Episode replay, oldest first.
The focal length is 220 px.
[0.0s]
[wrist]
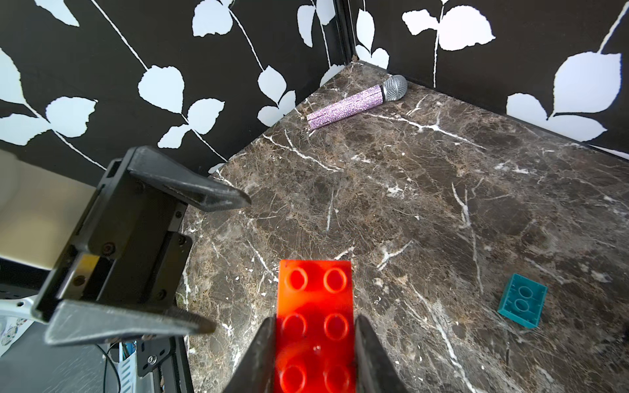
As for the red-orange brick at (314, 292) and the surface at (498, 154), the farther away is the surface at (498, 154).
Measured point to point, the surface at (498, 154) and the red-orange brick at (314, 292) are 0.447 m apart.
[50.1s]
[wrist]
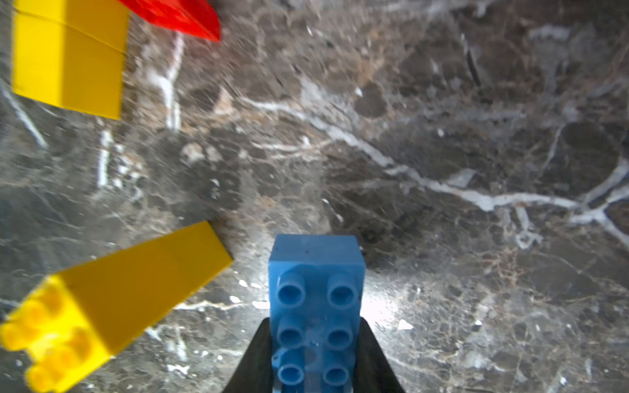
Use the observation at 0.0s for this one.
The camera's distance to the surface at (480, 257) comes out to 0.316 m.
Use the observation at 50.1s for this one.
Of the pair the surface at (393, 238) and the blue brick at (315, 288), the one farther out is the surface at (393, 238).
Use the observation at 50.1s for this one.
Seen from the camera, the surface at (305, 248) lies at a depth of 0.079 m.
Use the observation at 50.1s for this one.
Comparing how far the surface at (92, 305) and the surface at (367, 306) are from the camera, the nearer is the surface at (92, 305).
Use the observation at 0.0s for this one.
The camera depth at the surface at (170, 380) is 0.371 m.
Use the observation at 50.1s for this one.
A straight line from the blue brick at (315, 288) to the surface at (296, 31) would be 0.122 m long.
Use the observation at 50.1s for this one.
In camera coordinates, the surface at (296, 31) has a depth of 0.119 m.
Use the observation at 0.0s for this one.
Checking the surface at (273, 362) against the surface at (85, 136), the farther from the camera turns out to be the surface at (85, 136).
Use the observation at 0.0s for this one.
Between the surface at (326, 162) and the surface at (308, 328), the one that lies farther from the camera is the surface at (326, 162).
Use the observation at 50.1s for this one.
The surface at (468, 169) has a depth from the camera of 0.113 m.
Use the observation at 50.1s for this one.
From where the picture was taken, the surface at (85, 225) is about 0.166 m away.
